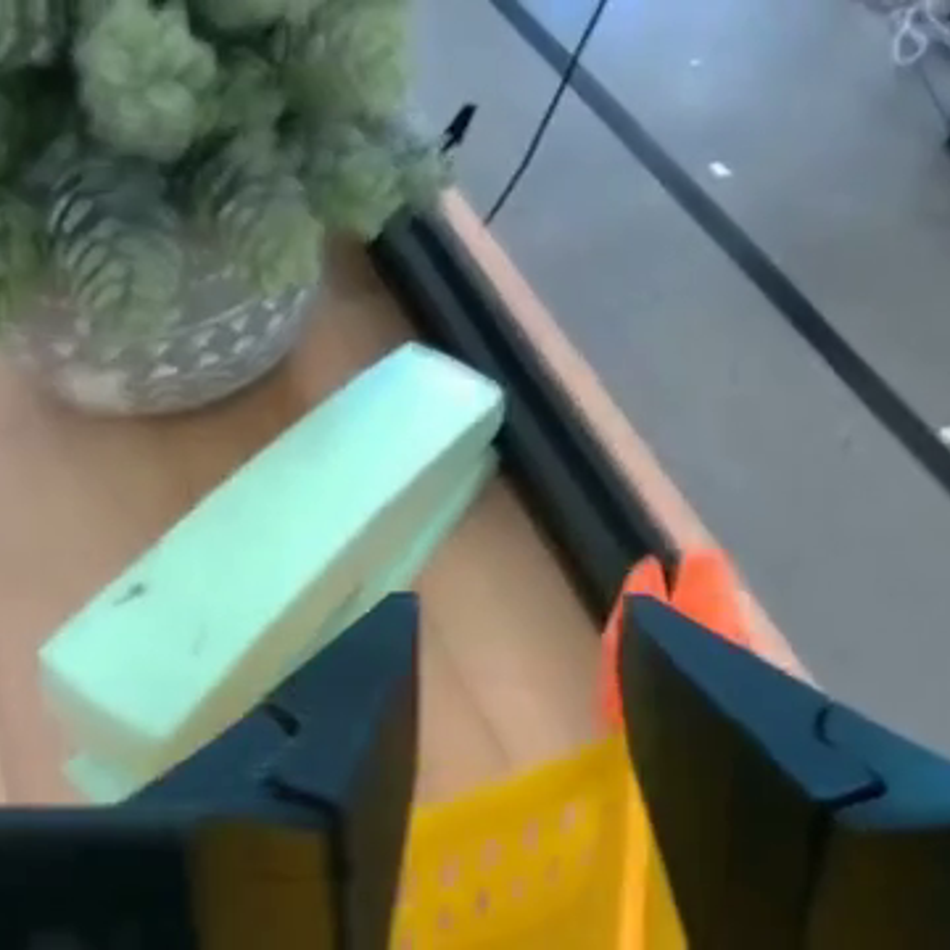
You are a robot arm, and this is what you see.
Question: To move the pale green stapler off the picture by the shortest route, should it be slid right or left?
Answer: Left.

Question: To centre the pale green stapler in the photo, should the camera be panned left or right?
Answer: Left.

